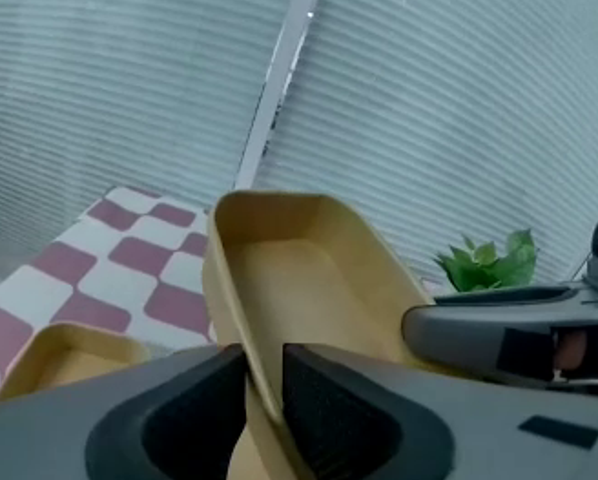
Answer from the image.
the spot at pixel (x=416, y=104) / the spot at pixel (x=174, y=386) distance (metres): 0.576
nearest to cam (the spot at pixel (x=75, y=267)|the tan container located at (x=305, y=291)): tan container located at (x=305, y=291)
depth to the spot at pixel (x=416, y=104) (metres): 0.482
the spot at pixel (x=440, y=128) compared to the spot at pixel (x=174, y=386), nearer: spot at pixel (x=174, y=386)
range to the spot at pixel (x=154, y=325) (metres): 0.291
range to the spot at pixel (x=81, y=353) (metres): 0.214
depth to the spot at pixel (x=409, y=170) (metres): 0.553
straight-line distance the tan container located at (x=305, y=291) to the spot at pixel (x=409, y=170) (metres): 0.481
